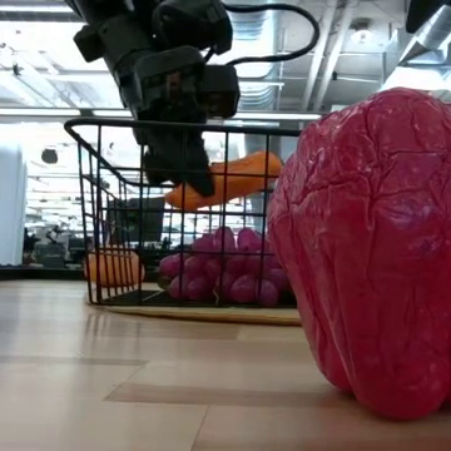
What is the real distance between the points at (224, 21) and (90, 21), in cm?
14.5
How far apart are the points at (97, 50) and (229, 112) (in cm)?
15.1
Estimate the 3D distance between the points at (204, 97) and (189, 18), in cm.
7.9
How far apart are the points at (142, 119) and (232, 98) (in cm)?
9.3
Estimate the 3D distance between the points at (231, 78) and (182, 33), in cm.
6.8
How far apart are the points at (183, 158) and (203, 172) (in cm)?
2.1
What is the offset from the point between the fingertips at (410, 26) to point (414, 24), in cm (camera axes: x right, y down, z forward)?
0.2, 0.0, -0.7
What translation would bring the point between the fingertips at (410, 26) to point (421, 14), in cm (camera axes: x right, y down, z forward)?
0.8, -0.8, -1.4
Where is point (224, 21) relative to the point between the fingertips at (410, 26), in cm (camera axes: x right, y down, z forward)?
-22.0, 3.5, -8.2
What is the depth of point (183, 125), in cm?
37.1
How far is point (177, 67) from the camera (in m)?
0.312
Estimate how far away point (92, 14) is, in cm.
41.7
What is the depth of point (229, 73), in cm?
40.4
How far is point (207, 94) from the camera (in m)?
0.403
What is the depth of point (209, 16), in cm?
40.9
